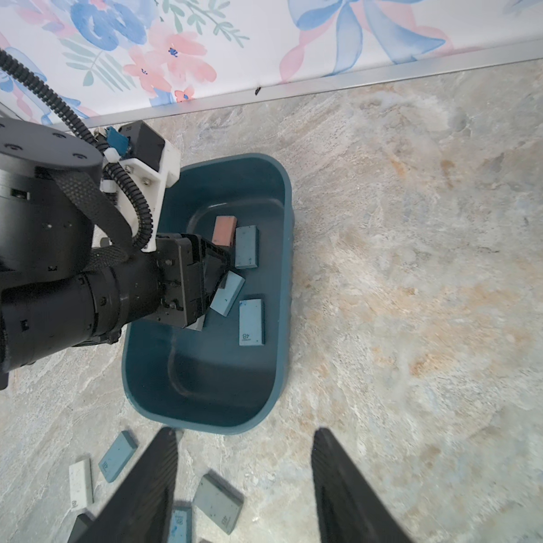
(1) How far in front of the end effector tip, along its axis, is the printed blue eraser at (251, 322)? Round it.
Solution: 0.20 m
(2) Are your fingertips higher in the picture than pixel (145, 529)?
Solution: yes
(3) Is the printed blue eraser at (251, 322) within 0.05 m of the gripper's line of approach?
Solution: no
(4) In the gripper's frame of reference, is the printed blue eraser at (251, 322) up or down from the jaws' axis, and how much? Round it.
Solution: down: 0.10 m
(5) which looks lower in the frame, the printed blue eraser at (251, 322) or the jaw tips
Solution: the jaw tips
